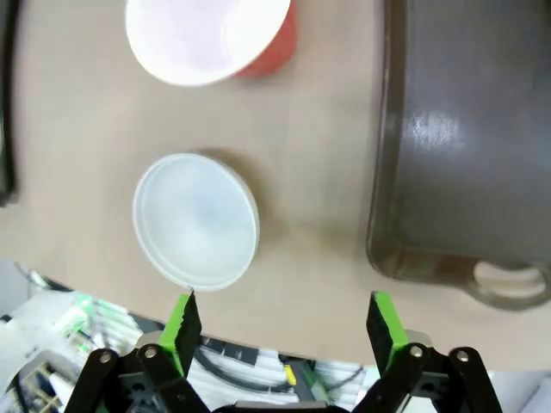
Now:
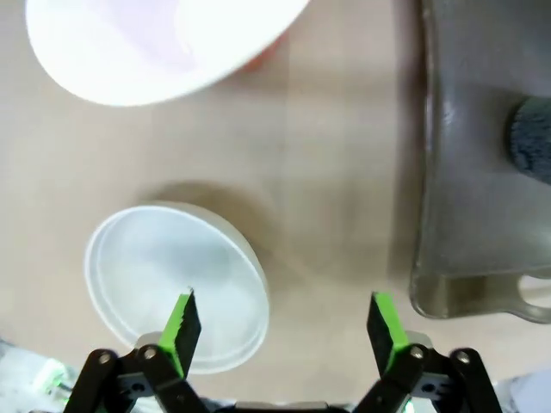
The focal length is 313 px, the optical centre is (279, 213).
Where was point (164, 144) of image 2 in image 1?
[204, 120]
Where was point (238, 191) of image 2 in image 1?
[251, 159]
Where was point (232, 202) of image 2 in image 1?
[246, 167]
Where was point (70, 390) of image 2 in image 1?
[87, 337]
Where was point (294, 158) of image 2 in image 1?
[292, 139]
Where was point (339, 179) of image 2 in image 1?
[323, 157]
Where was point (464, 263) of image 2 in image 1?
[422, 240]
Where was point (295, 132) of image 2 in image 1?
[294, 120]
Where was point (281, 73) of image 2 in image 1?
[289, 79]
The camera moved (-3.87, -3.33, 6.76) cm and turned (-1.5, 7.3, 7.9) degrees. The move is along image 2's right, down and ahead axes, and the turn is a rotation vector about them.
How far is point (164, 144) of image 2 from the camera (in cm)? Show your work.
Match in image 1: (204, 120)
Lens distortion: too large to triangulate
Depth ≈ 18.2 cm
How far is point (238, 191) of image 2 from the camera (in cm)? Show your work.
Match in image 1: (251, 159)
Lens distortion: small
Without the rotation = (251, 159) rotated by (1.5, -7.3, -7.9) degrees = (202, 157)
Parallax in x = 202 − 238 = -36 px
Pixels from centre = 202 − 279 = -77 px
Depth = (focal length × move right − pixels from centre × move ahead) / parallax = (313 × (-3.87) − (-77) × 6.76) / (-36) = (-1211.31 − (-520.52)) / (-36) = -690.79 / (-36) = 19.2 cm
